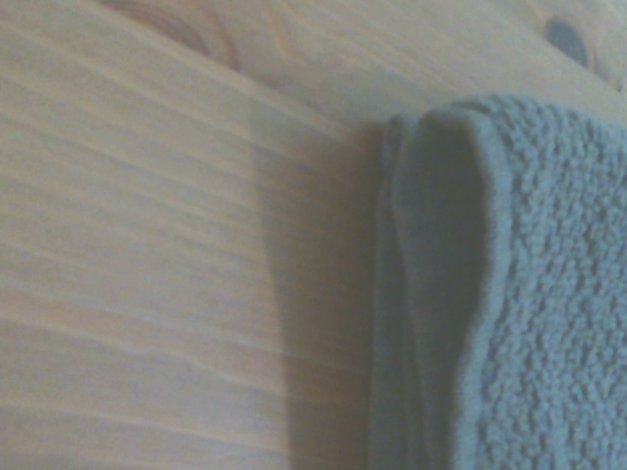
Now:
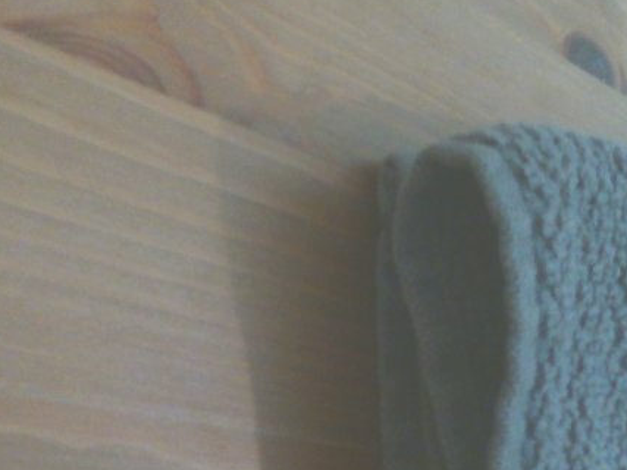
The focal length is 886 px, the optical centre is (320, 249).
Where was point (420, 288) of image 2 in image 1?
[416, 236]
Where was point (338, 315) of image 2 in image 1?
[343, 256]
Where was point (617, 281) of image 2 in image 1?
[582, 235]
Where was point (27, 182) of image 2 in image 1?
[97, 128]
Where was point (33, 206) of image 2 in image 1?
[102, 148]
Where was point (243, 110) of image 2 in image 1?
[271, 75]
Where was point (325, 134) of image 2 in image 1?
[338, 99]
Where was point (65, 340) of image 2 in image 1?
[125, 262]
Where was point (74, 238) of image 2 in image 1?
[133, 178]
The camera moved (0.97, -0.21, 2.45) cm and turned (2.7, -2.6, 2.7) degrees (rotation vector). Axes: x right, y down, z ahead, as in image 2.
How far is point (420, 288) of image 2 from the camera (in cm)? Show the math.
In image 1: (416, 236)
Lens distortion: small
Corrected for the turn = (416, 236) rotated by (-2.7, 2.6, -2.7) degrees = (457, 272)
Disparity in x = 457 - 420 = 37 px
Pixels from centre = 457 - 320 = 137 px
Depth = (focal length · move right - pixels from centre · move ahead) / disparity = (886 · 0.97 - 137 · 2.45) / 37 = (859.42 - 335.65) / 37 = 523.77 / 37 = 14.2 cm
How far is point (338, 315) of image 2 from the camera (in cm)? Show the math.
In image 1: (343, 256)
Lens distortion: small
Corrected for the turn = (343, 256) rotated by (-2.7, 2.6, -2.7) degrees = (385, 296)
Disparity in x = 385 - 338 = 47 px
Pixels from centre = 385 - 320 = 65 px
Depth = (focal length · move right - pixels from centre · move ahead) / disparity = (886 · 0.97 - 65 · 2.45) / 47 = (859.42 - 159.25) / 47 = 700.17 / 47 = 14.9 cm
